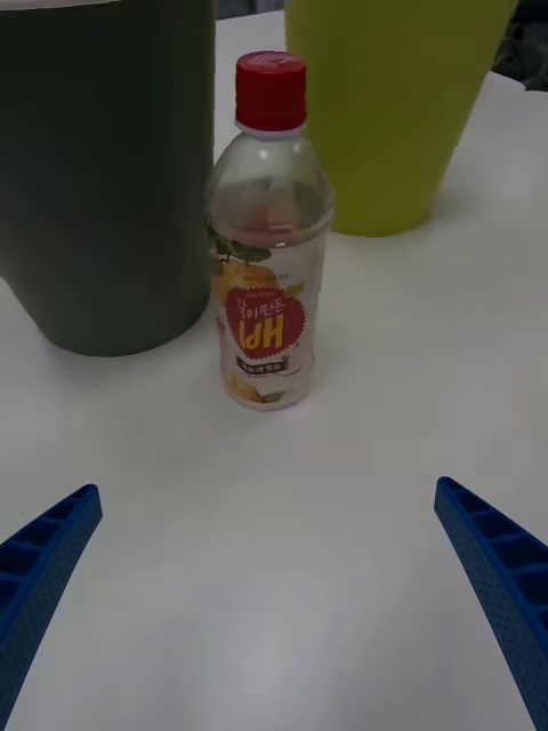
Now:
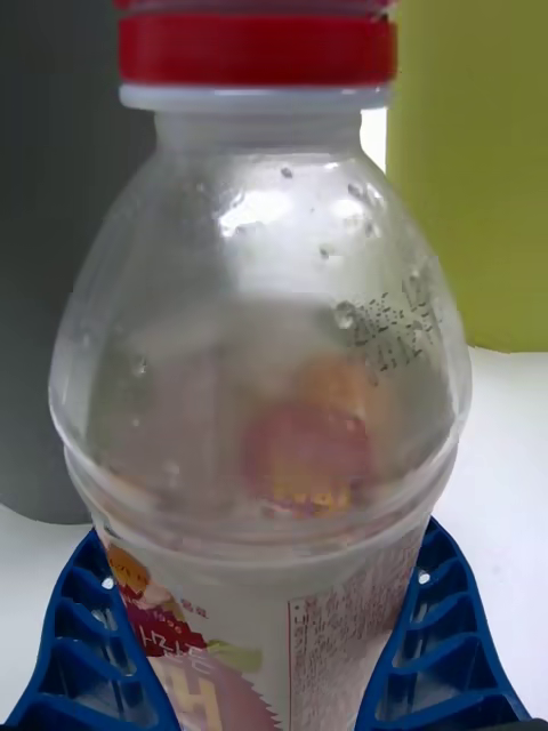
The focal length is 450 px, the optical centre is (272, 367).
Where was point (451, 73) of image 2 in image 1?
[329, 62]
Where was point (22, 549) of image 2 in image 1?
[103, 371]
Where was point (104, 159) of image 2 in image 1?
[183, 128]
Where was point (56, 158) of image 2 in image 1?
[168, 128]
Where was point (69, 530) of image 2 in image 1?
[129, 358]
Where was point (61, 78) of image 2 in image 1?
[175, 94]
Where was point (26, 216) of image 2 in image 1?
[153, 156]
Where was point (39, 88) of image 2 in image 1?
[168, 99]
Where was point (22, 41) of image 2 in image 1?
[166, 82]
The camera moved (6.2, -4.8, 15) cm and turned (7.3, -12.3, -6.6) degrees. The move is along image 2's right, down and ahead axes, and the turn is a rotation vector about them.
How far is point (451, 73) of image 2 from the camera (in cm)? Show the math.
Match in image 1: (329, 62)
Lens distortion: small
With the camera's turn undone = (329, 62) rotated by (-7.3, 12.3, 6.6) degrees = (455, 138)
Disparity in y = 138 - 73 = 65 px
Pixels from centre = 138 - 367 = -229 px
Depth = (focal length * move down - pixels from centre * move ahead) / disparity = (450 * (-4.8) - (-229) * 15) / 65 = (-2160 - (-3435)) / 65 = 1275 / 65 = 19.6 cm
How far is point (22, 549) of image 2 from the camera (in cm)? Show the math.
Match in image 1: (103, 371)
Lens distortion: small
With the camera's turn undone = (103, 371) rotated by (-7.3, 12.3, 6.6) degrees = (203, 414)
Disparity in x = 203 - 22 = 181 px
Pixels from centre = 203 - 272 = -69 px
Depth = (focal length * move right - pixels from centre * move ahead) / disparity = (450 * 6.2 - (-69) * 15) / 181 = (2790 - (-1035)) / 181 = 3825 / 181 = 21.1 cm
